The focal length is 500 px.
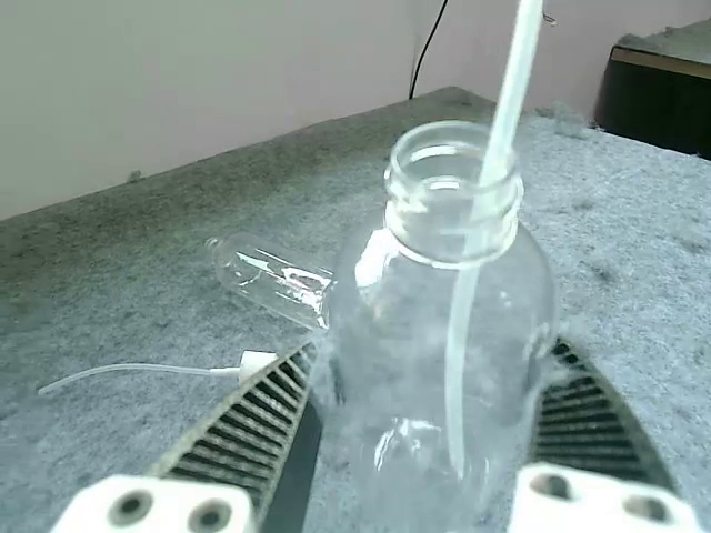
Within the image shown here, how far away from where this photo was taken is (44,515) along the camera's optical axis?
212 millimetres

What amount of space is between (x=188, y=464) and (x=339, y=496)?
153 millimetres

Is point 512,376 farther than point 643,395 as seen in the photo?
No

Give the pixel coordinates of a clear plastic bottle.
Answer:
(444, 334)

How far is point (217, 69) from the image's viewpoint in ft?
1.59

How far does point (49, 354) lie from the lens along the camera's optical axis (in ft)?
0.95

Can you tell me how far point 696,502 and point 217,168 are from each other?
44.0 centimetres

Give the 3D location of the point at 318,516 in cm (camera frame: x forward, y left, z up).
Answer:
(21.4, 1.6, -10.7)

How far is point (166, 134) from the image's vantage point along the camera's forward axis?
1.568 ft

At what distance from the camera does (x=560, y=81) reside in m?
0.95

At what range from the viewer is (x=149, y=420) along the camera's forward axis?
25.3cm

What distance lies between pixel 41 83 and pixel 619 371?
1.490 feet

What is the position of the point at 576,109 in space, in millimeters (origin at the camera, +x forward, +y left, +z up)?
(1045, -459, 323)

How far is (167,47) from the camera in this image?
0.44 meters

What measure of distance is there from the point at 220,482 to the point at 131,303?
0.891 ft

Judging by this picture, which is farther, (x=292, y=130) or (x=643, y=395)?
(x=292, y=130)

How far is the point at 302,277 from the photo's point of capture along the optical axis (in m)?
0.35

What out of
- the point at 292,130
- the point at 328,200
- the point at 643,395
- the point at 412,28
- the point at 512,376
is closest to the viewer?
the point at 512,376
